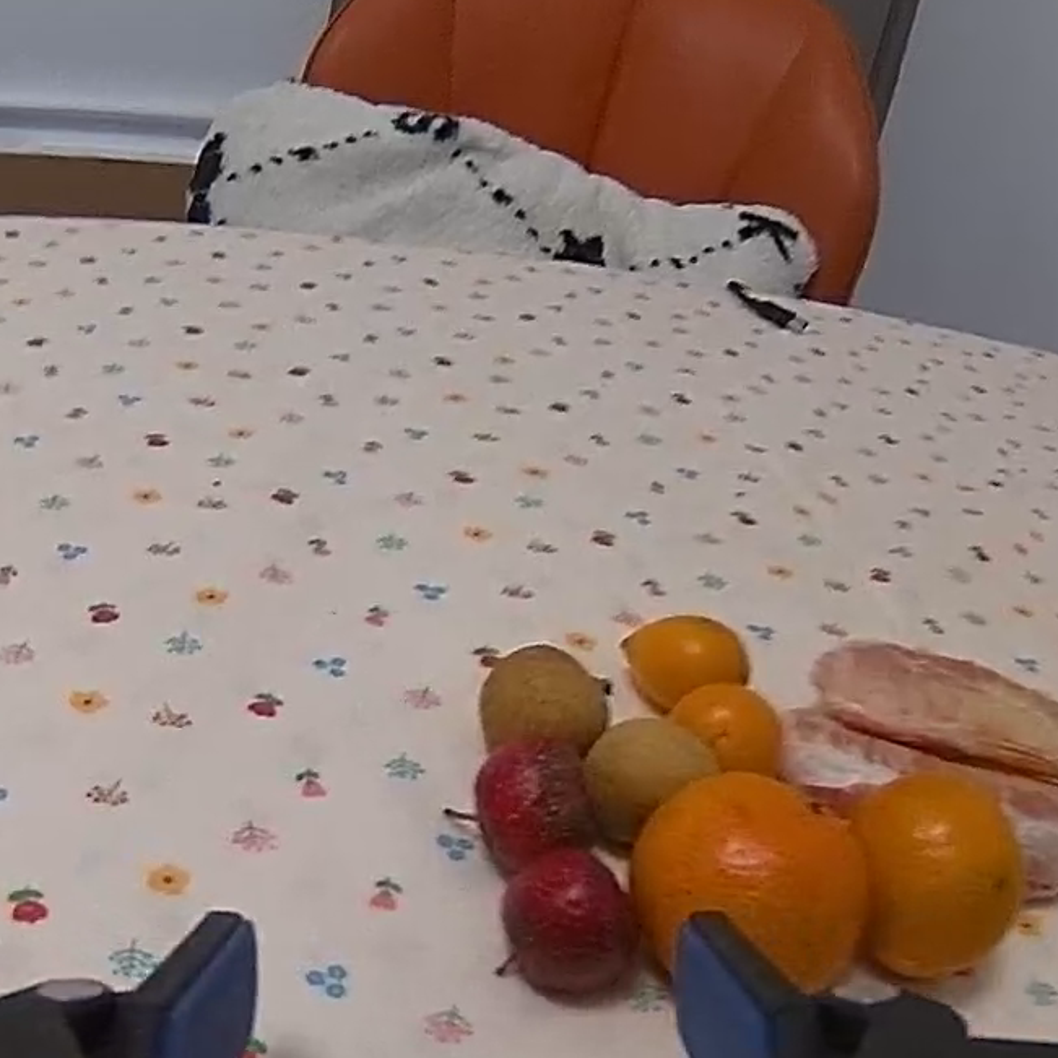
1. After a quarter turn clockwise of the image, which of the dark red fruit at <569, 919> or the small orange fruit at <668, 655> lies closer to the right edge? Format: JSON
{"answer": "the small orange fruit"}
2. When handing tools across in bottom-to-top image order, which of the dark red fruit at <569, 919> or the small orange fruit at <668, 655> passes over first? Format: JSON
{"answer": "the dark red fruit"}
